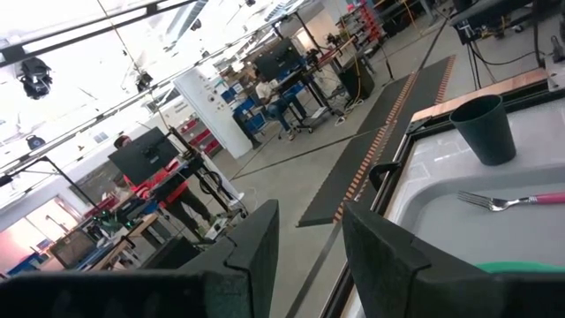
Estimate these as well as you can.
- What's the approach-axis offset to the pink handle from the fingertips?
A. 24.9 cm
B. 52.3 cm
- A.
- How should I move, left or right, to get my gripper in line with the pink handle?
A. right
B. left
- A.
